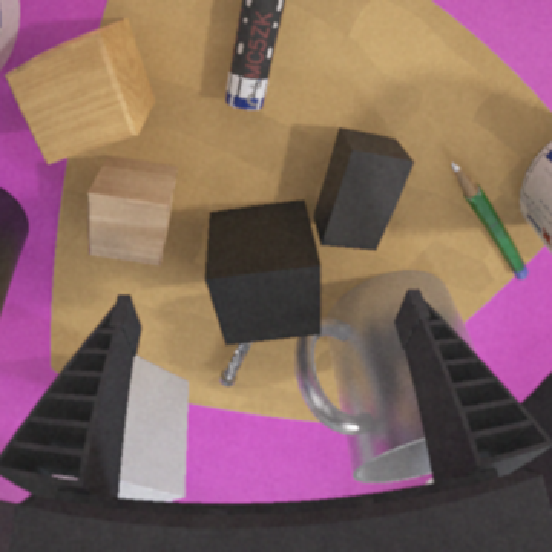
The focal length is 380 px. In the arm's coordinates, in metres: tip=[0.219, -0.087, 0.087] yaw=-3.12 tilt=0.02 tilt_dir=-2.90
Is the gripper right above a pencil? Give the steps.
Pencil: at (491, 223)
Spot straight below the gripper: (269, 292)
Error right in the image ≈ 0.121 m
Error up in the image ≈ 0.009 m
Image right, in the arm's axes = (cos(yaw), sin(yaw)) = (cos(-3.12), sin(-3.12)) = (-1.000, -0.022)
Image up, in the arm's axes = (-sin(yaw), cos(yaw)) = (0.022, -1.000)
Move = error right * image right + error up * image up = 0.121 * (-1.000, -0.022) + 0.009 * (0.022, -1.000) = (-0.121, -0.012) m
New position = tip + move = (0.219, -0.087) + (-0.121, -0.012) = (0.098, -0.099) m
Distance to move = sqrt((-0.121)^2 + (-0.012)^2) = 0.122 m
Lined up (within 0.02 m)? 0.122 >= 0.02, so no
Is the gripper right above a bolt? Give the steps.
Bolt: at (230, 374)
Spot straight below the gripper: (269, 292)
Error right in the image ≈ -0.021 m
Error up in the image ≈ -0.123 m
Image right, in the arm's axes = (cos(yaw), sin(yaw)) = (cos(-3.12), sin(-3.12)) = (-1.000, -0.022)
Image up, in the arm's axes = (-sin(yaw), cos(yaw)) = (0.022, -1.000)
Move = error right * image right + error up * image up = -0.021 * (-1.000, -0.022) + (-0.123) * (0.022, -1.000) = (0.018, 0.123) m
New position = tip + move = (0.219, -0.087) + (0.018, 0.123) = (0.237, 0.036) m
Distance to move = sqrt(0.018^2 + 0.123^2) = 0.124 m
Lined up (within 0.02 m)? 0.124 >= 0.02, so no
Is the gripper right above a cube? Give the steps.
Cube: at (264, 272)
Spot straight below the gripper: (269, 292)
Error right in the image ≈ -0.003 m
Error up in the image ≈ 0.011 m
Image right, in the arm's axes = (cos(yaw), sin(yaw)) = (cos(-3.12), sin(-3.12)) = (-1.000, -0.022)
Image up, in the arm's axes = (-sin(yaw), cos(yaw)) = (0.022, -1.000)
Move = error right * image right + error up * image up = -0.003 * (-1.000, -0.022) + 0.011 * (0.022, -1.000) = (0.003, -0.011) m
New position = tip + move = (0.219, -0.087) + (0.003, -0.011) = (0.222, -0.098) m
Distance to move = sqrt(0.003^2 + (-0.011)^2) = 0.011 m
Lined up (within 0.02 m)? 0.011 < 0.02, so yes
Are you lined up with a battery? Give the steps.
Battery: at (253, 52)
Spot straight below the gripper: (269, 292)
Error right in the image ≈ -0.006 m
Error up in the image ≈ 0.085 m
Image right, in the arm's axes = (cos(yaw), sin(yaw)) = (cos(-3.12), sin(-3.12)) = (-1.000, -0.022)
Image up, in the arm's axes = (-sin(yaw), cos(yaw)) = (0.022, -1.000)
Move = error right * image right + error up * image up = -0.006 * (-1.000, -0.022) + 0.085 * (0.022, -1.000) = (0.008, -0.085) m
New position = tip + move = (0.219, -0.087) + (0.008, -0.085) = (0.227, -0.172) m
Distance to move = sqrt(0.008^2 + (-0.085)^2) = 0.085 m
Lined up (within 0.02 m)? 0.085 >= 0.02, so no
